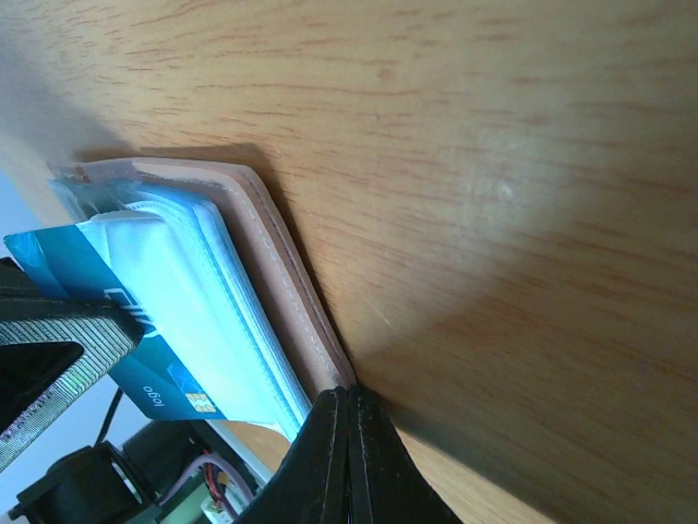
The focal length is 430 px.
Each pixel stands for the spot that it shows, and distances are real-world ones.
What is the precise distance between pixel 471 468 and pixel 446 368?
0.027 meters

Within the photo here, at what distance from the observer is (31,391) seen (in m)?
0.134

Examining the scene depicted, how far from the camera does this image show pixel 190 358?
0.123 metres

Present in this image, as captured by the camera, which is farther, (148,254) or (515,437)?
(148,254)

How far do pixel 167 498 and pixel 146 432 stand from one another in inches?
2.61

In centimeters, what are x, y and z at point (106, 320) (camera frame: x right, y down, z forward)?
(-6.8, 1.8, 12.1)

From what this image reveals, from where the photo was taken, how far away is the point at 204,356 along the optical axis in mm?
117

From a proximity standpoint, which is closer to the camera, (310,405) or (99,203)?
(310,405)

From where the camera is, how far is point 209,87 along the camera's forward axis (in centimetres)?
6.8

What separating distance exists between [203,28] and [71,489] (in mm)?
439

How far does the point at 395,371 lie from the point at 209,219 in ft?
0.144

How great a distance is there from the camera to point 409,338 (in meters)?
0.069

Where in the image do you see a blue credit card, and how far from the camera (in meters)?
(65, 262), 0.118 meters

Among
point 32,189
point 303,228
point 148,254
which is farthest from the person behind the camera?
point 32,189

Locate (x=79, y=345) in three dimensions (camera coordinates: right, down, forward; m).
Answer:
(-0.080, 0.026, 0.127)

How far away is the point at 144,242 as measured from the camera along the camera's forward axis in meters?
0.097

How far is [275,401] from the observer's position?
104 mm

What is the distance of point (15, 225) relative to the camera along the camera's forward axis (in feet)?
1.769
